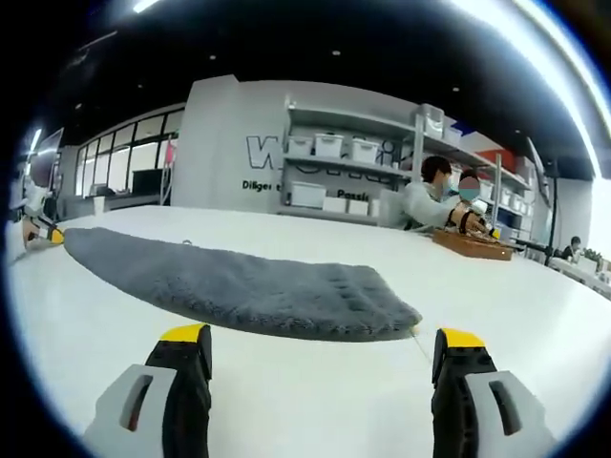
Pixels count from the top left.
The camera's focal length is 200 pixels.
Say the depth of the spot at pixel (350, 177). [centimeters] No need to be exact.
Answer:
258
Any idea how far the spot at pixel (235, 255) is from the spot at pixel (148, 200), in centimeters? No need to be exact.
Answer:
291
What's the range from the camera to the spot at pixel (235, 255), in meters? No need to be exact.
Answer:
0.29
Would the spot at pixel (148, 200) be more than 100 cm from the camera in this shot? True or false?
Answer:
true
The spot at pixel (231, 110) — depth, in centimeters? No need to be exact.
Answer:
227
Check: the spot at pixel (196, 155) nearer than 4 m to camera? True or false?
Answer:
true
